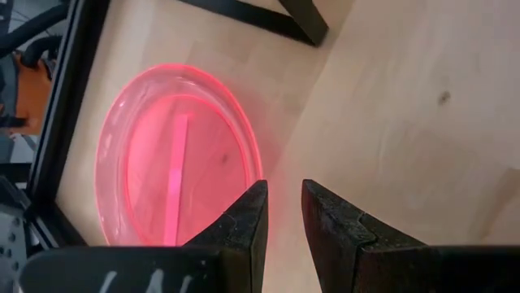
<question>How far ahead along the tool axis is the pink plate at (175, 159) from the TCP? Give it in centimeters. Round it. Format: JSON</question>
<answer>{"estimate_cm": 8}</answer>
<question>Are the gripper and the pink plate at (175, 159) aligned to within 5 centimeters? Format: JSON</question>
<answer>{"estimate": false}</answer>
